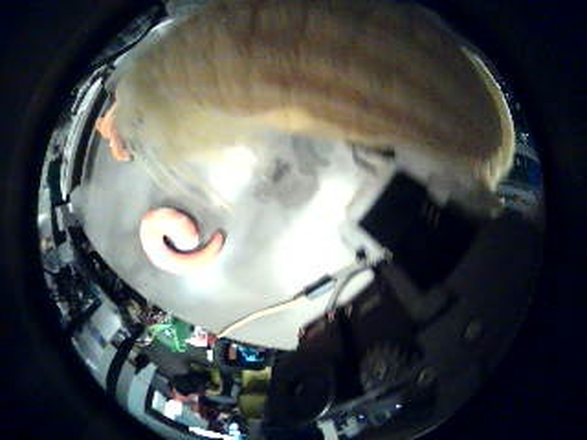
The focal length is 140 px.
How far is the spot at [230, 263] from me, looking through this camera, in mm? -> roughly 227 mm
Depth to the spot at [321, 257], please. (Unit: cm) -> roughly 24.9 cm
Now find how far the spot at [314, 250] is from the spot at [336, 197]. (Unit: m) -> roughly 0.103 m
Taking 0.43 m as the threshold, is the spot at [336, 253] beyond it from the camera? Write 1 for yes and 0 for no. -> 0
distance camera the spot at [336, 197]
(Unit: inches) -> roughly 9.0 in
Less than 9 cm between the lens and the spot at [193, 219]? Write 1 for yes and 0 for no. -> 0
